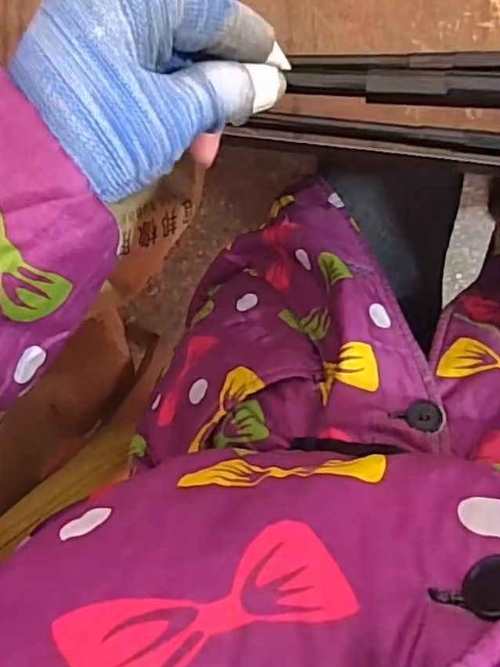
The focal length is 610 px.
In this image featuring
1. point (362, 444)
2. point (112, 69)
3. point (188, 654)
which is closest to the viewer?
point (188, 654)

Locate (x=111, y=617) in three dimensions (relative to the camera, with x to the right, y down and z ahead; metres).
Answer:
(-0.035, 0.070, 0.159)

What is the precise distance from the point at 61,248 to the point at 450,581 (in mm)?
154

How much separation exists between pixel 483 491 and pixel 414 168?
12.70 inches

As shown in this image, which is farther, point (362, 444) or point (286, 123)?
point (362, 444)

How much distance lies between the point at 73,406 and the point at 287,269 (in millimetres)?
319

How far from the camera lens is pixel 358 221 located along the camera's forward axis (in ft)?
1.49

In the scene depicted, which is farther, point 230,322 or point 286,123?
point 230,322

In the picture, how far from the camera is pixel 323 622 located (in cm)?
16.6

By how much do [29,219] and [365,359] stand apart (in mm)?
219

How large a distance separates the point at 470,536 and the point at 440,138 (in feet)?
0.62

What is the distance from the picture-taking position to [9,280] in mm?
201

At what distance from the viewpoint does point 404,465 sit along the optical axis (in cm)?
21.6

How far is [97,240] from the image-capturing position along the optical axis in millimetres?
210

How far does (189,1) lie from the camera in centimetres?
19.2

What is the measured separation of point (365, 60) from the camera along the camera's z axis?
29.3cm

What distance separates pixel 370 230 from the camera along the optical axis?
0.45m

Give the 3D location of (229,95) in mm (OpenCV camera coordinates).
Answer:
(-8, -86, 212)

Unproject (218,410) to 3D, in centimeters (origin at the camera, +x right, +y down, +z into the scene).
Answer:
(-1.9, 4.5, 37.3)

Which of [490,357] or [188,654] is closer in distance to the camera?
[188,654]

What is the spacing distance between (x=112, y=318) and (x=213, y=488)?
68.9 centimetres

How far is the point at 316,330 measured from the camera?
40.6cm

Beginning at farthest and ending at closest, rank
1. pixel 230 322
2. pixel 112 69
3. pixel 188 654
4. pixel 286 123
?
1. pixel 230 322
2. pixel 286 123
3. pixel 112 69
4. pixel 188 654
